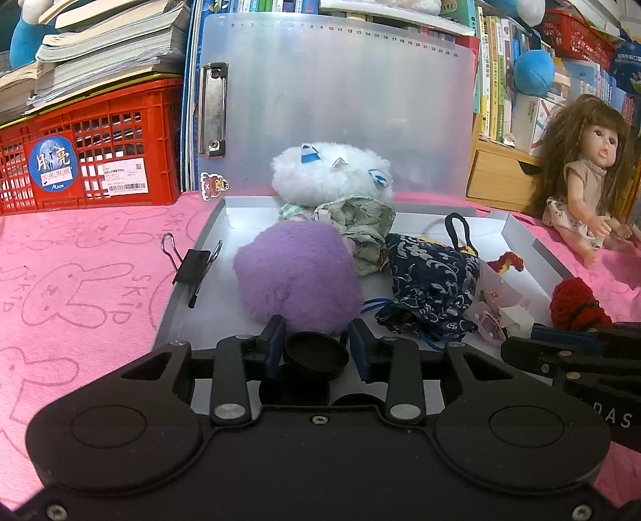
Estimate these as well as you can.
Weighing pixel 552,338 against pixel 189,136 for camera distance, the nearer is pixel 552,338.
From where the picture was taken, pixel 387,206 is about 8.0 in away.
The distance between the lens and pixel 132,285 is 7.7 in.
